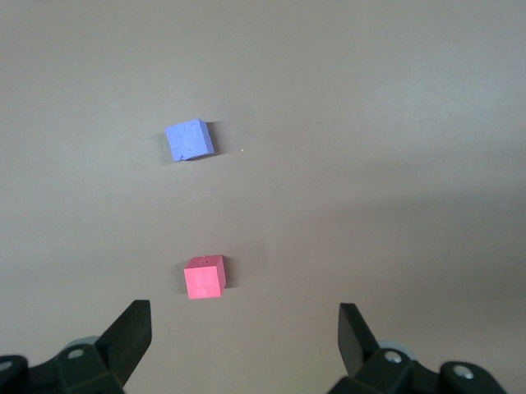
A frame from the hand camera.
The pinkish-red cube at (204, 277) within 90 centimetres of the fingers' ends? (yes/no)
yes

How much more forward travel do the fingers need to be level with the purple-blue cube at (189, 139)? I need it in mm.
The purple-blue cube at (189, 139): 386 millimetres.

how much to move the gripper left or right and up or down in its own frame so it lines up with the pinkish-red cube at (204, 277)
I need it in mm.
In gripper coordinates, pointing the fingers straight at the pinkish-red cube at (204, 277) calls for a shift of 101 millimetres left and 113 millimetres down.

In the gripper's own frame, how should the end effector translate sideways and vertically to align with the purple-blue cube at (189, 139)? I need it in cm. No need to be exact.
Move the gripper 12 centimetres left and 13 centimetres up.

